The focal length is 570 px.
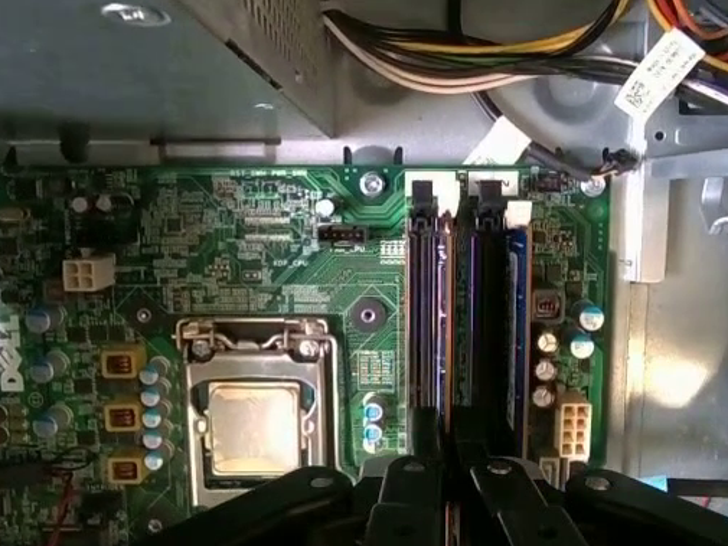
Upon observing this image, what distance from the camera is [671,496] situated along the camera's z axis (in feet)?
0.32

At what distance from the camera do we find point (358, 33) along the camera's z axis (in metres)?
0.17

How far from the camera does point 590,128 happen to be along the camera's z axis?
189 mm

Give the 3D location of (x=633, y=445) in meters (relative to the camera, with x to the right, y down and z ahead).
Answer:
(0.101, 0.065, 0.208)

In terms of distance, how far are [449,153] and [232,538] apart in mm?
139

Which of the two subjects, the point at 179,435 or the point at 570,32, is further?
the point at 179,435

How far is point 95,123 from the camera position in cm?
15.4

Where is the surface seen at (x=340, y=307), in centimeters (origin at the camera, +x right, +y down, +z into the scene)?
(-0.7, 1.1, 19.1)

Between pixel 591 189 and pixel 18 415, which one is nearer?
pixel 591 189

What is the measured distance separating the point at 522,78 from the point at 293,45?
0.10m

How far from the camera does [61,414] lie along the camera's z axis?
0.20 metres

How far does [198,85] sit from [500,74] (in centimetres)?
11.5

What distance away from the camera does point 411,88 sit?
188 millimetres

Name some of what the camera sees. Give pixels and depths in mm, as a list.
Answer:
- grey power supply [124, 18]: 58 mm
- green motherboard [270, 228]: 189 mm
- processor socket [257, 422]: 194 mm

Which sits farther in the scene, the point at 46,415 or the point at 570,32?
the point at 46,415

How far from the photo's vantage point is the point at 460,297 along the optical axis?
6.52 inches

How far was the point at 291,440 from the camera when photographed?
195mm

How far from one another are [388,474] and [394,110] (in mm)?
122
